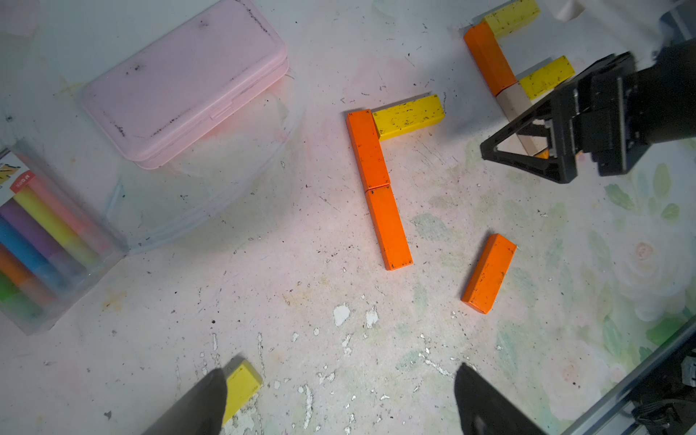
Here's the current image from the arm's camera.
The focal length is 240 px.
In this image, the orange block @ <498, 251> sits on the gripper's right.
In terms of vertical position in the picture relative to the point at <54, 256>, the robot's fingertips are further down.
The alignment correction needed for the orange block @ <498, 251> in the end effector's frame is 19 cm right and 6 cm down.
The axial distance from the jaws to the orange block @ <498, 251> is 19 cm.
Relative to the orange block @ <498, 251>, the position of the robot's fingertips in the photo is lower.
